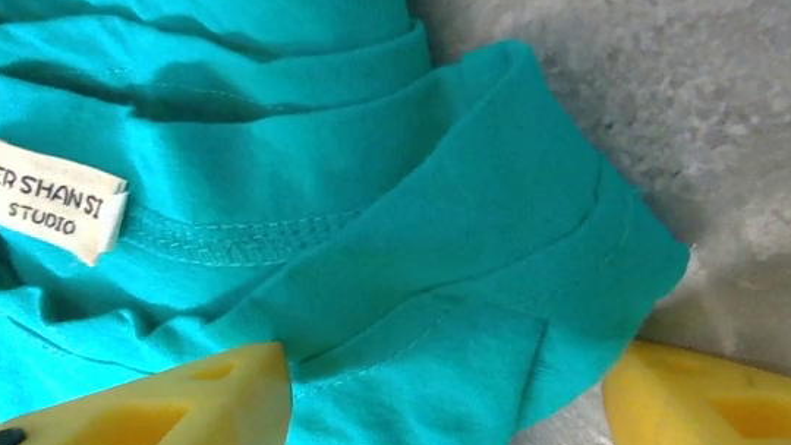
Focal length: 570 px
The gripper lines up with the teal cloth at (358, 204) by moving to the left.
The horizontal direction the teal cloth at (358, 204) must move in the image to reach the white label is left.
